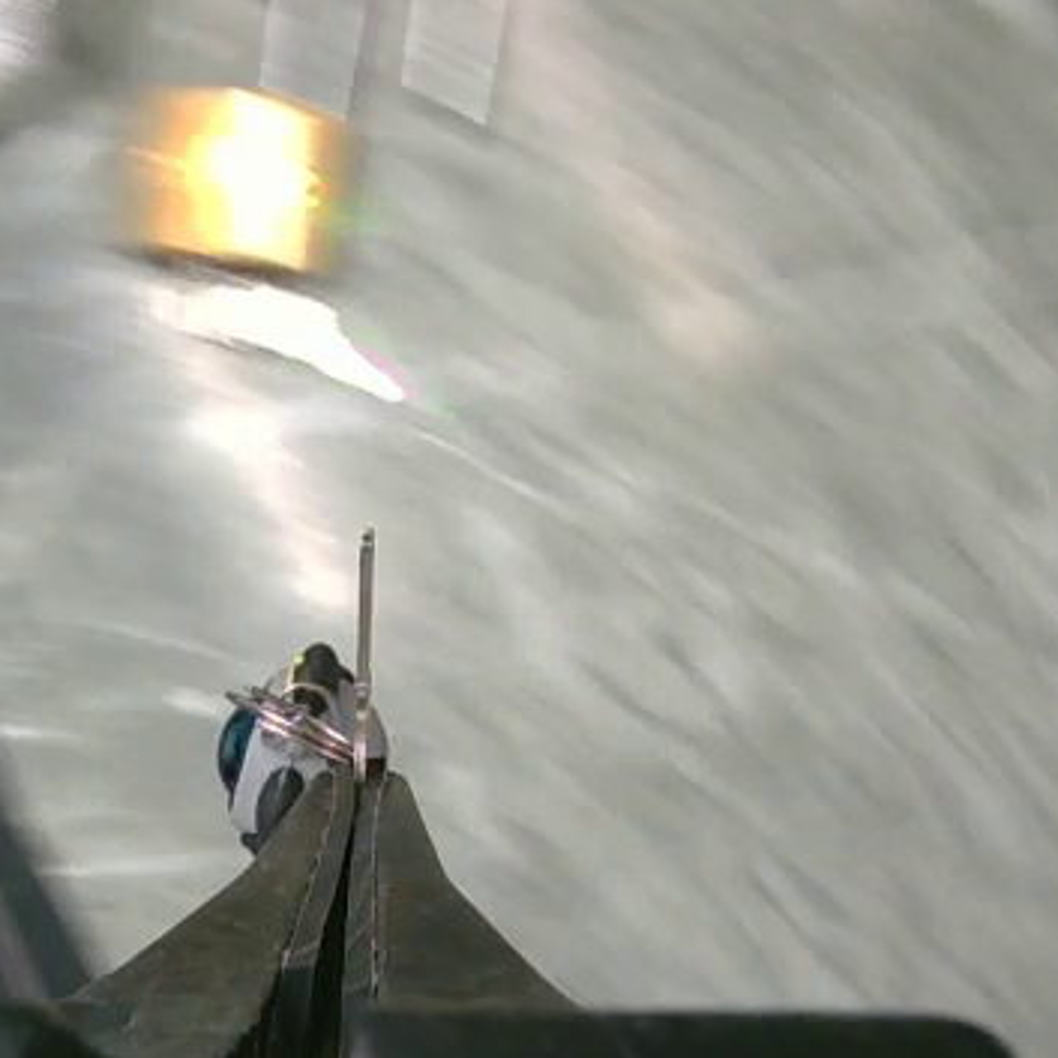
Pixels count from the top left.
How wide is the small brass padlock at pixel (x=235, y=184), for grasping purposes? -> 1.9 inches.
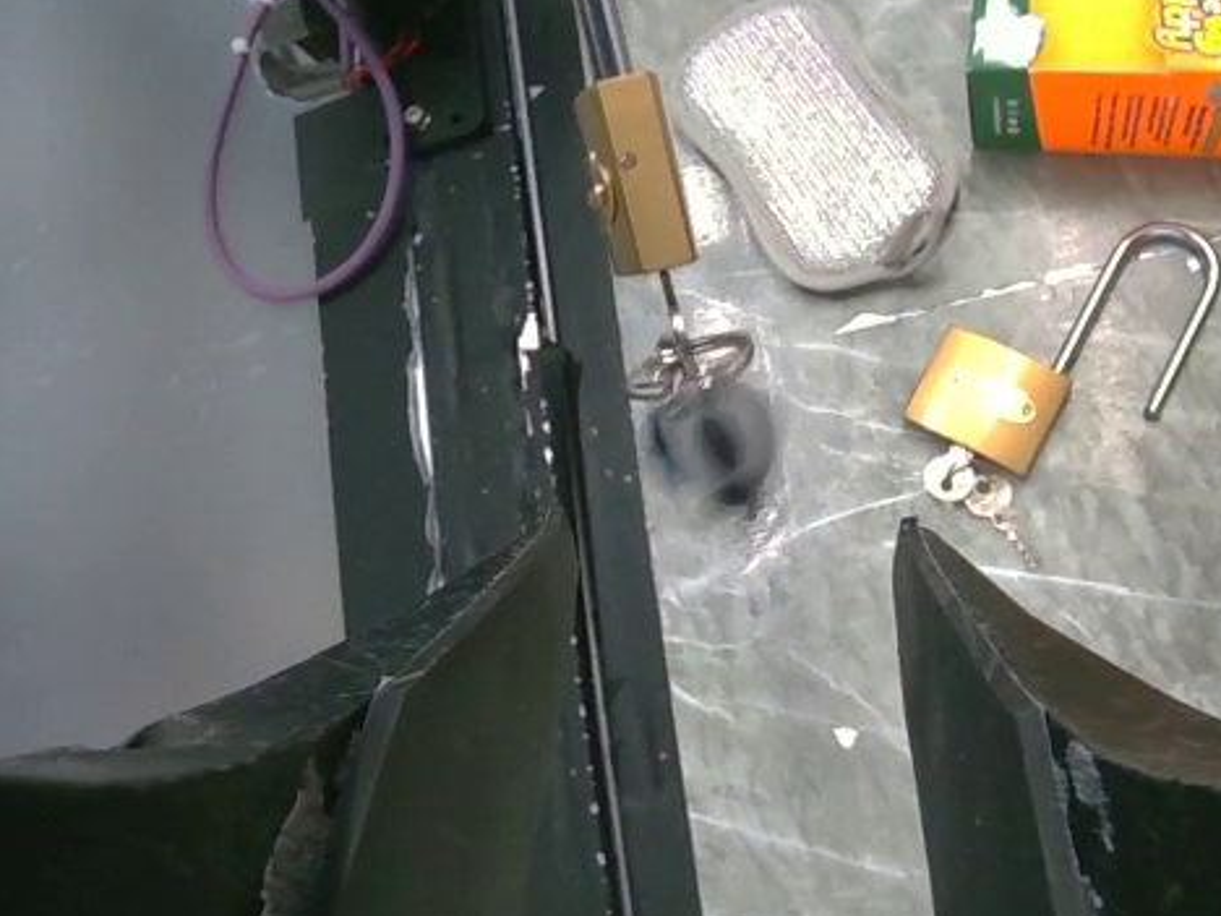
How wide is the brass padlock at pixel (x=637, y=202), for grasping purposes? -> 0.5 inches.
